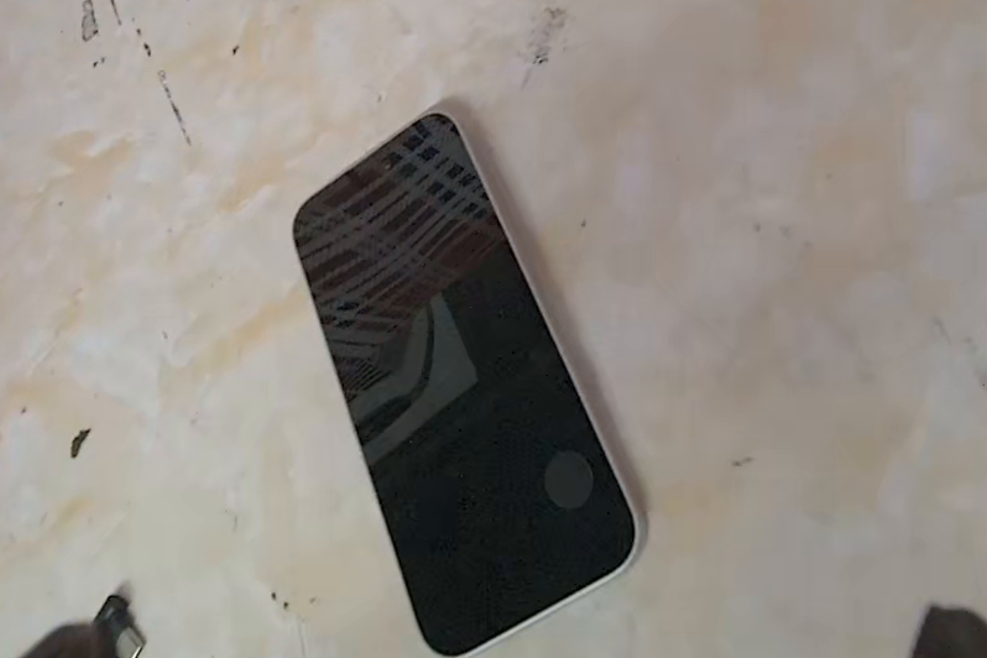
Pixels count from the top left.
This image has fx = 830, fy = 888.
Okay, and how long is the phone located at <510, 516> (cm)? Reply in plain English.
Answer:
The true length of the phone located at <510, 516>, not its pixel size, is 15.0 centimeters.
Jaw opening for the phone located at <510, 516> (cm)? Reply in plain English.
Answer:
A gripper closing on the phone located at <510, 516> needs an opening of about 7.1 centimeters.
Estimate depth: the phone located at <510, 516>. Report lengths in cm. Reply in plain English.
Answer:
From the look of it, the phone located at <510, 516> is 23.7 centimeters from the camera.
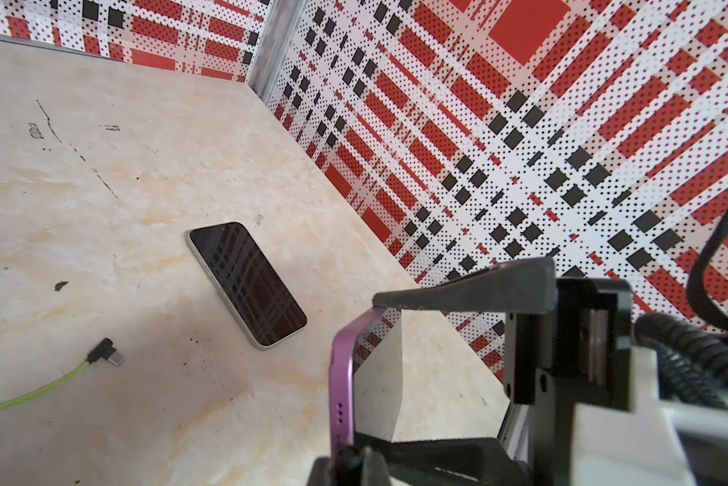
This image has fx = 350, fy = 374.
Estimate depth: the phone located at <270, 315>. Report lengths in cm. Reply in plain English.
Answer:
From the look of it, the phone located at <270, 315> is 36.4 centimeters from the camera.
